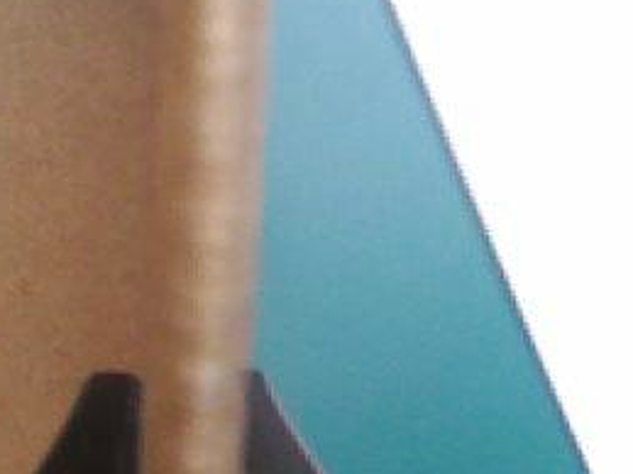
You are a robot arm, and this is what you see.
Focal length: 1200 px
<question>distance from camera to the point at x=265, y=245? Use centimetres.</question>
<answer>24.5 cm</answer>
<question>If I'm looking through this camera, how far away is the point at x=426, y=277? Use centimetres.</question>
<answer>25.5 cm</answer>
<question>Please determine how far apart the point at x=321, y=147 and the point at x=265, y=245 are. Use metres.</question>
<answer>0.023 m</answer>
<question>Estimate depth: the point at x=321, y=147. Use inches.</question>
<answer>9.6 in</answer>
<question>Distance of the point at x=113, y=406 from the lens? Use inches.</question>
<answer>4.3 in</answer>
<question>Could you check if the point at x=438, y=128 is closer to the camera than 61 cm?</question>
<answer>yes</answer>
